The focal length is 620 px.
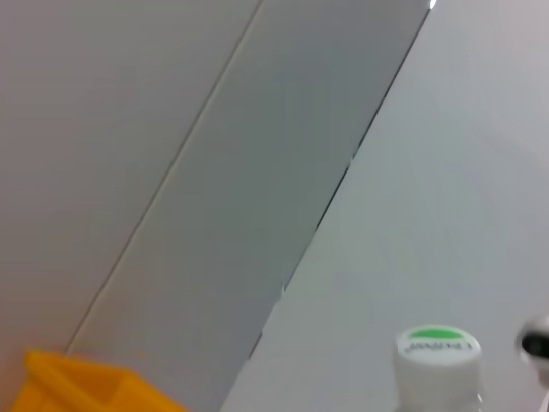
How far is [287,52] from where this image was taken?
26.80 inches

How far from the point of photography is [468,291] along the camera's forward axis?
92.5cm

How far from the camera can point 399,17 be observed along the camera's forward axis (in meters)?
0.90

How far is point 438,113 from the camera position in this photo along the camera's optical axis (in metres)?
0.98

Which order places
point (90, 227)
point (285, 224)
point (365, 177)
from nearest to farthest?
point (90, 227) < point (285, 224) < point (365, 177)

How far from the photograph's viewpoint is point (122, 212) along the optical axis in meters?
0.55

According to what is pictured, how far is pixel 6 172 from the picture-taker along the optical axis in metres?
0.43

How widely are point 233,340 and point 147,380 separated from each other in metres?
0.18

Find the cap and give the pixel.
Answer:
[437,357]

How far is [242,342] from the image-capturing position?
0.89 meters

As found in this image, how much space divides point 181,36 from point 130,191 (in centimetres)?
14.2

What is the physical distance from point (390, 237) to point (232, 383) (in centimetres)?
32.5

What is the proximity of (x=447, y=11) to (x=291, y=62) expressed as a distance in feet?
1.43

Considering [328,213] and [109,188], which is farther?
[328,213]

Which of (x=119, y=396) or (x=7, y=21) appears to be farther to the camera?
(x=119, y=396)

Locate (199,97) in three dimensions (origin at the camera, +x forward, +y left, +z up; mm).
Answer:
(580, 70, 102)

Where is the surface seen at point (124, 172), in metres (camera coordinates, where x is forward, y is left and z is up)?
(0.533, 0.130, 0.029)

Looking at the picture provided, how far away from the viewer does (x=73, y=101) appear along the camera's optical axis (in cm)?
45.9
